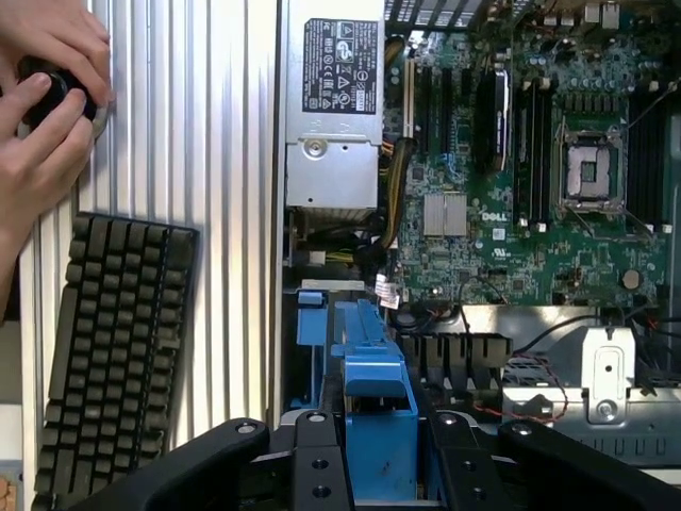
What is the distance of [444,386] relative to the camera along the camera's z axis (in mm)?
361

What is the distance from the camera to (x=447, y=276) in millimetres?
443

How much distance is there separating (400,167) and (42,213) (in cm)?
38.4

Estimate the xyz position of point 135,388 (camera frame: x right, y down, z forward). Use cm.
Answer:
(-20.5, 12.8, 41.8)

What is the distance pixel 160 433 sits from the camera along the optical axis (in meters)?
0.430

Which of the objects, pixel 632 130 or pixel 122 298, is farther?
pixel 632 130

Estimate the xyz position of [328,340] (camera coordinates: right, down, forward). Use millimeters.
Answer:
(-9, 60, 316)

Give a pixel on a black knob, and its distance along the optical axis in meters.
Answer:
[49, 95], 0.404 meters

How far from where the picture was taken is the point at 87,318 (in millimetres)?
419

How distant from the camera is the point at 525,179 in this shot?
0.422 meters

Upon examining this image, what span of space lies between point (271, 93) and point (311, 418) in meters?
0.412

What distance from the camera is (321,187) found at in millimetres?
289

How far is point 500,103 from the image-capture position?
36.9 centimetres

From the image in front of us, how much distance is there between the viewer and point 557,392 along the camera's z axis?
14.49 inches

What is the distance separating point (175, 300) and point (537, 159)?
1.311 ft

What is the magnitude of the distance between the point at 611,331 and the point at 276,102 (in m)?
0.340

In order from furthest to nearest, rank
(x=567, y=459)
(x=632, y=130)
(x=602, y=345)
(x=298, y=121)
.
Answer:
1. (x=632, y=130)
2. (x=602, y=345)
3. (x=298, y=121)
4. (x=567, y=459)

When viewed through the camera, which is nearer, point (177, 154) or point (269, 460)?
point (269, 460)
